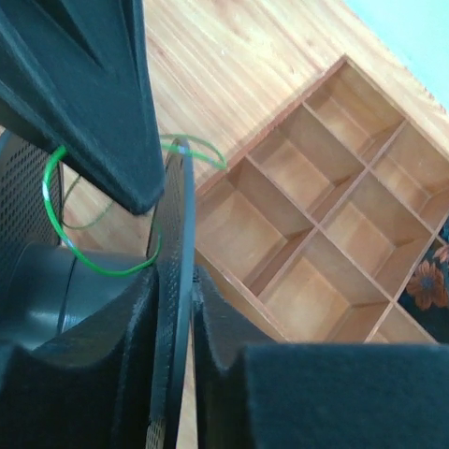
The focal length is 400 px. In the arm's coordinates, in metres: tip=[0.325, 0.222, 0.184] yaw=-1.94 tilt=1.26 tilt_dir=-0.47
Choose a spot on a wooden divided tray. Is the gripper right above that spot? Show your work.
Wooden divided tray: pixel (323, 210)
Spot straight below the gripper: (175, 274)
Offset right in the picture ≈ 0.166 m
Offset up in the picture ≈ 0.100 m
Picture right, in the arm's axes = (cos(yaw), sin(yaw)) = (cos(-1.94), sin(-1.94)) = (-0.361, -0.933)
Picture up, in the arm's axes = (-sin(yaw), cos(yaw)) = (0.933, -0.361)
Move = offset right · picture right + offset up · picture up = 0.166 · (-0.361, -0.933) + 0.100 · (0.933, -0.361) = (0.033, -0.191) m
New position = tip + move = (0.325, 0.222) + (0.033, -0.191) = (0.358, 0.031) m
Distance to move = √(0.033² + (-0.191)²) = 0.194 m
Lined up (within 0.02 m)? 0.194 ≥ 0.02, so no
